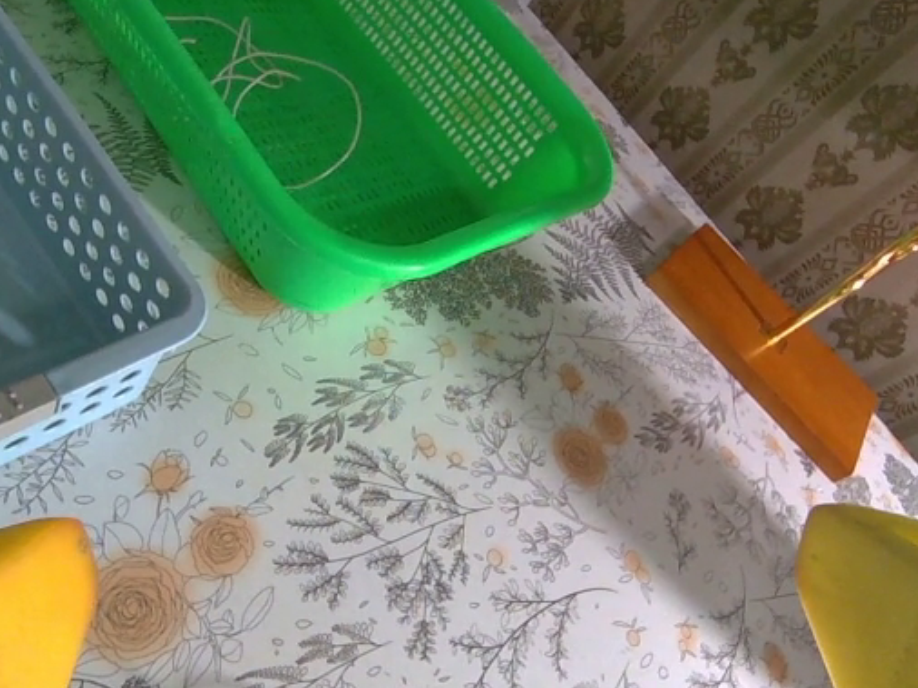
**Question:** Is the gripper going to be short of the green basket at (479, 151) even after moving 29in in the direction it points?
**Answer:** Nope

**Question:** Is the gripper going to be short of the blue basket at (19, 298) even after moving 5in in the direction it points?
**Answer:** Yep

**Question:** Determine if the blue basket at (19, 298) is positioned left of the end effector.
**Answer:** Yep

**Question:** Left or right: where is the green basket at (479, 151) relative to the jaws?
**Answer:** Should be right.

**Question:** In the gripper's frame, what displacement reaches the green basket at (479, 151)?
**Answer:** Move the gripper 1.3in to the right, 2.4in down and 17.1in forward.

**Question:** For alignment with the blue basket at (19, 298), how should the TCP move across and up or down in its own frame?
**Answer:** To line the gripper up with the blue basket at (19, 298) in its own frame, it should move 7.4in to the left and 2.7in down.

